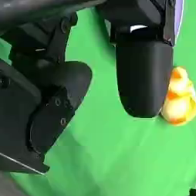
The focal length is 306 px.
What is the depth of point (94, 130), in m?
0.390
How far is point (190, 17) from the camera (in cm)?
60.2
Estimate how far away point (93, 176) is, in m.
0.396
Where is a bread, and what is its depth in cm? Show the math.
Location: (179, 96)
Endpoints: (175, 125), (188, 77)
Size in pixels = √((188 − 175)² + (125 − 77)²) = 50 px
Actual size ≈ 8.9 cm
Depth = focal length × actual size ÷ size in pixels = 306 × 8.9 ÷ 50 = 54.5 cm
